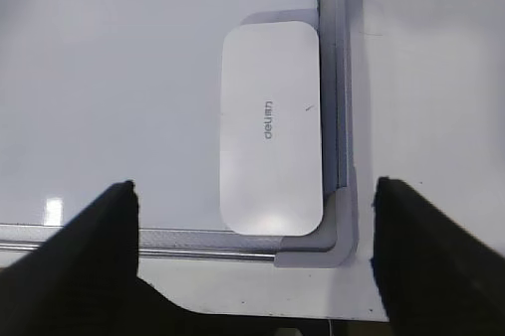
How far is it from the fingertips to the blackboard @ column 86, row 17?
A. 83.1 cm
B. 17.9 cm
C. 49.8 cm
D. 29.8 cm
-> D
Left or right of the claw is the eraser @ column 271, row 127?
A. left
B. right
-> B
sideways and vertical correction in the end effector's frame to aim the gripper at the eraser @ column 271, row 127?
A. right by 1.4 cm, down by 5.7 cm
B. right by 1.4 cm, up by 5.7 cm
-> A
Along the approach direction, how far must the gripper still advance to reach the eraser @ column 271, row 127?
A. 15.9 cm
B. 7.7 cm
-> A
